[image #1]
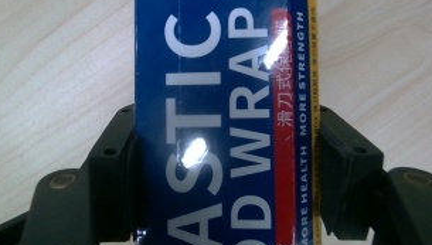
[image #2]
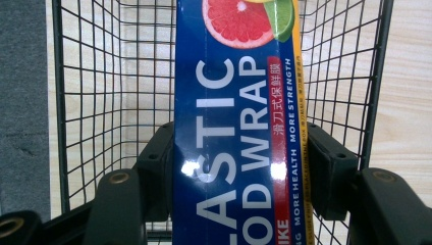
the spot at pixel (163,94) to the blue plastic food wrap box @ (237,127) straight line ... 117 millimetres
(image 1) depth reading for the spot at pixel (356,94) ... 192 millimetres
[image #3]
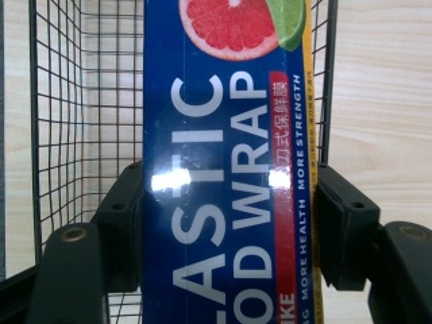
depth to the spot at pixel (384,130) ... 246 millimetres
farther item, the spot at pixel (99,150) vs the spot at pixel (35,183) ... the spot at pixel (99,150)
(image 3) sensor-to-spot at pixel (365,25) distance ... 235 millimetres
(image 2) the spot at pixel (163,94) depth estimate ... 175 millimetres
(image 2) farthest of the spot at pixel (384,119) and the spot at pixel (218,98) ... the spot at pixel (384,119)
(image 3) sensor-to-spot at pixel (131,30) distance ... 208 millimetres
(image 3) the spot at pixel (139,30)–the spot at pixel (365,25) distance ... 173 millimetres
